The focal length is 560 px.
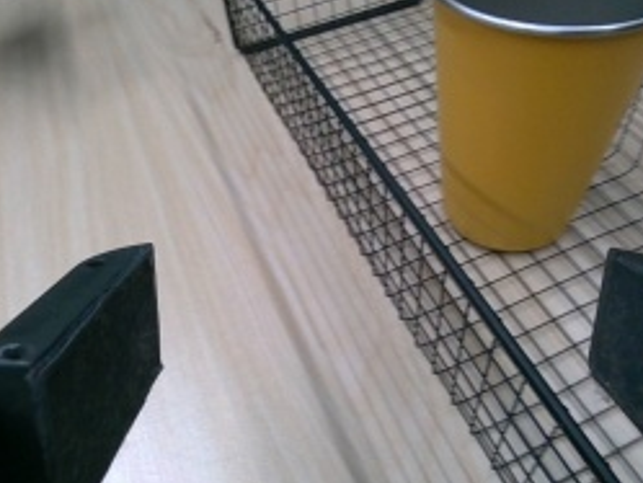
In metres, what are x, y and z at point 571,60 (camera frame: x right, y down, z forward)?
(0.074, -0.053, 0.164)

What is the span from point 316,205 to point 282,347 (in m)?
0.082

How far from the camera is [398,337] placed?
0.756ft

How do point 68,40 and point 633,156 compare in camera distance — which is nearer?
point 633,156

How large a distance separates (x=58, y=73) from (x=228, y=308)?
251 mm

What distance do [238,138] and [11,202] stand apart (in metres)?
0.129

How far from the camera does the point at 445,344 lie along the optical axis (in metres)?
0.225

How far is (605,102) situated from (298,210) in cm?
14.8

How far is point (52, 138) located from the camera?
340 millimetres

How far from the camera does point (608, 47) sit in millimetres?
161

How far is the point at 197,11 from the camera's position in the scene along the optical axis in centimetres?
43.0

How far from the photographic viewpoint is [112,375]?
80 mm

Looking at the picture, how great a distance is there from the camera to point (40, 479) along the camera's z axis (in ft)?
0.213

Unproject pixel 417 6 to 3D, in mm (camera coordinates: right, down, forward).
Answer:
(70, -172, 408)

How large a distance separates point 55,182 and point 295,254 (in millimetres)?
151

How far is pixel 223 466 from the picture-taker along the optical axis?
203 millimetres

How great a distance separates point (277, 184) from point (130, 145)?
0.323 ft

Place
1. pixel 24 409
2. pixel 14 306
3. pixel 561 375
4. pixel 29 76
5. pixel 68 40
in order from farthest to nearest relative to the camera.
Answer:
pixel 68 40, pixel 29 76, pixel 14 306, pixel 561 375, pixel 24 409

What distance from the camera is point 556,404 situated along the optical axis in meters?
0.125

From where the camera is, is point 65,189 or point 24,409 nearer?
point 24,409

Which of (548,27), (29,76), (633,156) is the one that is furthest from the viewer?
(29,76)

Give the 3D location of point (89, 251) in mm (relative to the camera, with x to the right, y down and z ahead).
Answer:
(-115, 5, 276)
